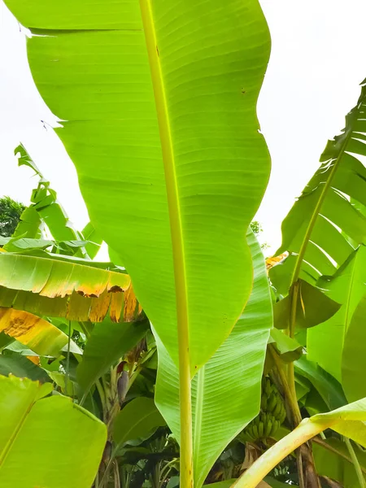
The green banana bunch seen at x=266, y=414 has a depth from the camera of 417.7 centimetres.
